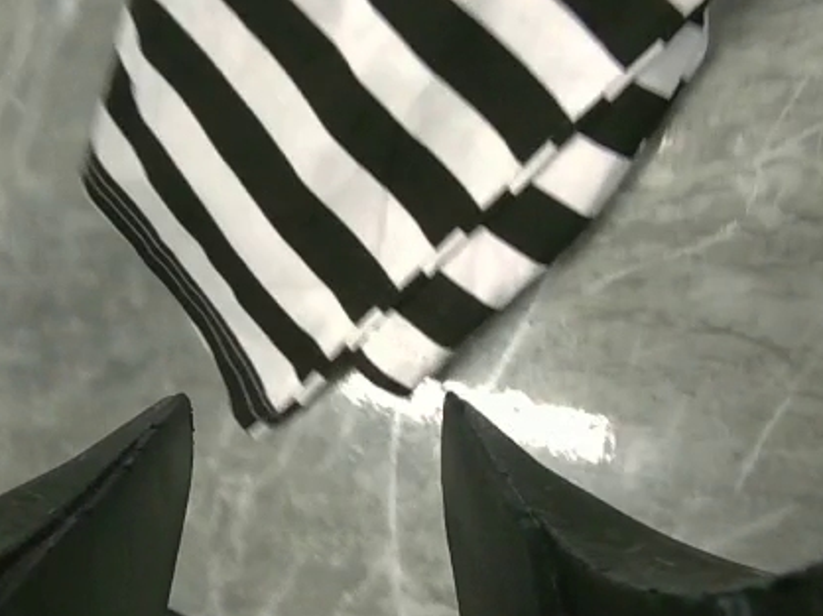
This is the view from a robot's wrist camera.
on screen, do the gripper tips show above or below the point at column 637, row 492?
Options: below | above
above
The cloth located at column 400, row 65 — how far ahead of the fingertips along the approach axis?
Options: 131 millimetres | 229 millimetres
131 millimetres
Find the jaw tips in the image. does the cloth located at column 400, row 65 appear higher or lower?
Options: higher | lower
higher
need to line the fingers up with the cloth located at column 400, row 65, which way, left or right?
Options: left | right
right
